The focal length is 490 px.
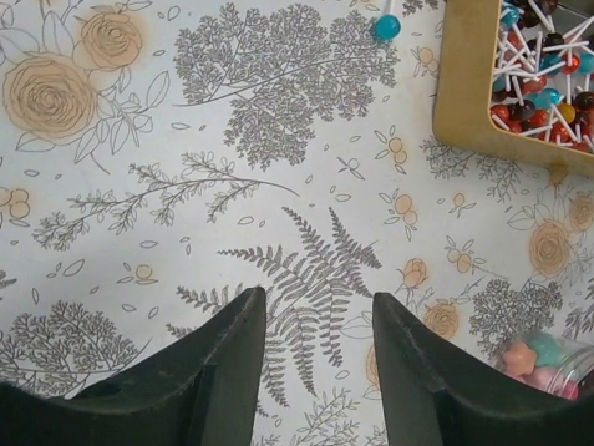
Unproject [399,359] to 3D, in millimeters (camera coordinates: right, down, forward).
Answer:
(21, 28, 99)

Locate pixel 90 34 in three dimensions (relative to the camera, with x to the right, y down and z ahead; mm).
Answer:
(-99, -90, 241)

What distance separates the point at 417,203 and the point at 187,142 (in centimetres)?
14.3

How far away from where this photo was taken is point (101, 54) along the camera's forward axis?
24.3cm

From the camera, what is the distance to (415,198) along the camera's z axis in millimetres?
304

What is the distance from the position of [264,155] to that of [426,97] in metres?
0.113

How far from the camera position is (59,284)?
237 mm

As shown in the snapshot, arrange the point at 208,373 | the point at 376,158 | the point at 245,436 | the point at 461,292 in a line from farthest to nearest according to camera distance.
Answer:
1. the point at 461,292
2. the point at 376,158
3. the point at 245,436
4. the point at 208,373

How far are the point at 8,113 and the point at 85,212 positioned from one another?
5.5 centimetres

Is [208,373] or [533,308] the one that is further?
[533,308]

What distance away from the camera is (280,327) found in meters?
0.275

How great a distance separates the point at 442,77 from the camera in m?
0.302

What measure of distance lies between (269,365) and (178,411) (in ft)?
0.712

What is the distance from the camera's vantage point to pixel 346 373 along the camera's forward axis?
0.289 m

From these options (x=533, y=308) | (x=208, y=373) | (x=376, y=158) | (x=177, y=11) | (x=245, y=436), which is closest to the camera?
(x=208, y=373)

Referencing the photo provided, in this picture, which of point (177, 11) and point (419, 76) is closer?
point (177, 11)

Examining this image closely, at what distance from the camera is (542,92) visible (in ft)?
1.061

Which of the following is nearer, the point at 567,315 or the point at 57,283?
the point at 57,283

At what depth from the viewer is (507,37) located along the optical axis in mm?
309

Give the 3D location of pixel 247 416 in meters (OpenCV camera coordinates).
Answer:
(-0.012, 0.047, 0.117)

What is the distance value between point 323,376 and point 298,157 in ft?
0.420

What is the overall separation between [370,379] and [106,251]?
169mm

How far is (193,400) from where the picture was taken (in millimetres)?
72
